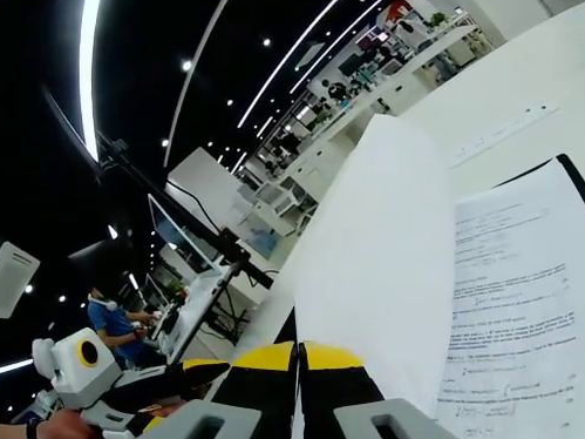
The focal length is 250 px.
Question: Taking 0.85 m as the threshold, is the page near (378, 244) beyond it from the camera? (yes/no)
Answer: No

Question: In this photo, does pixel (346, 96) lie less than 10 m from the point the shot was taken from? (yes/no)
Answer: Yes

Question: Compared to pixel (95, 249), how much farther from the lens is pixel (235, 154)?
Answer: About 4.07 m

